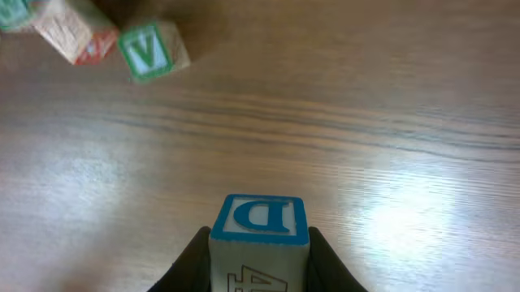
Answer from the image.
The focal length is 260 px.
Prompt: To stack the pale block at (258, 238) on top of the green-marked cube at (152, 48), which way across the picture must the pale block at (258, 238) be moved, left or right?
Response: left

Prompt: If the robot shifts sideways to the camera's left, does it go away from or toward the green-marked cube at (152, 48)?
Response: toward

